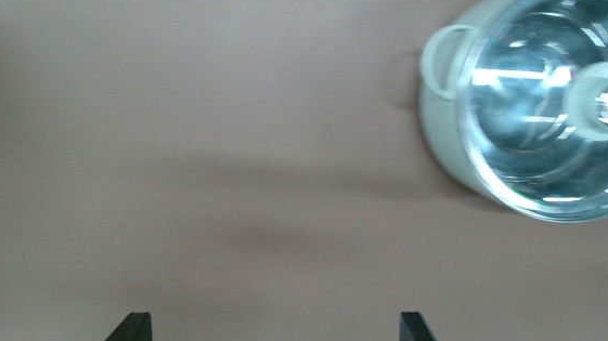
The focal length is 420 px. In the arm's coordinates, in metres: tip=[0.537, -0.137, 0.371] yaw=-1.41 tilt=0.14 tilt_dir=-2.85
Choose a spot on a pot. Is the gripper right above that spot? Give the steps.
Pot: pixel (463, 153)
Going straight down, the gripper lands at: (289, 144)
Error right in the picture ≈ 0.172 m
Error up in the picture ≈ 0.011 m (measured parallel to the ground, though from here the point appears below the landing spot)
Picture right, in the arm's axes = (cos(yaw), sin(yaw)) = (cos(-1.41), sin(-1.41)) = (0.160, -0.987)
Picture up, in the arm's axes = (-sin(yaw), cos(yaw)) = (0.987, 0.160)
Move = error right × picture right + error up × picture up = 0.172 × (0.160, -0.987) + 0.011 × (0.987, 0.160) = (0.038, -0.168) m
Target = tip + move = (0.537, -0.137) + (0.038, -0.168) = (0.575, -0.305) m
Length of the move = √(0.038² + (-0.168)²) = 0.172 m
Lined up (within 0.02 m)? 0.172 ≥ 0.02, so no
